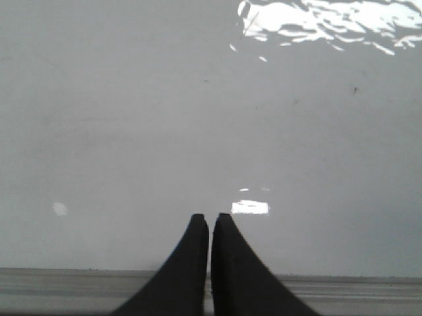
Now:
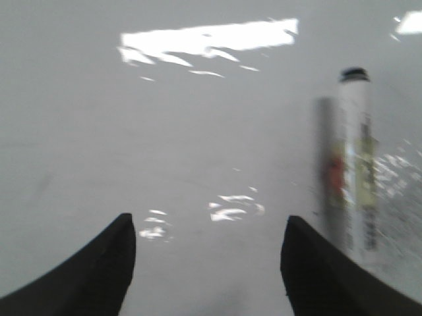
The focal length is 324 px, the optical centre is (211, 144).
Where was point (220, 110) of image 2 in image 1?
out of view
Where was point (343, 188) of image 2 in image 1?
out of view
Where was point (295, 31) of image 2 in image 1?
out of view
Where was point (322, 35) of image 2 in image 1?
out of view
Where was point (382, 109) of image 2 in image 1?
out of view
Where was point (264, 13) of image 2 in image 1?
out of view
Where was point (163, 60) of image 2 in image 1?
out of view
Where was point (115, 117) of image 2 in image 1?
out of view
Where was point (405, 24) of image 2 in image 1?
out of view
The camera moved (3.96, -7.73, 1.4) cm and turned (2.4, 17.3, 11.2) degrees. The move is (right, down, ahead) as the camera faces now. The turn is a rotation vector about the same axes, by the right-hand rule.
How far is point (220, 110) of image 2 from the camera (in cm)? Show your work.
Match in image 1: out of view, so can't triangulate
Depth ≈ 19.7 cm
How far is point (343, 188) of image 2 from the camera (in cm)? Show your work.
Match in image 1: out of view, so can't triangulate
Depth ≈ 19.6 cm
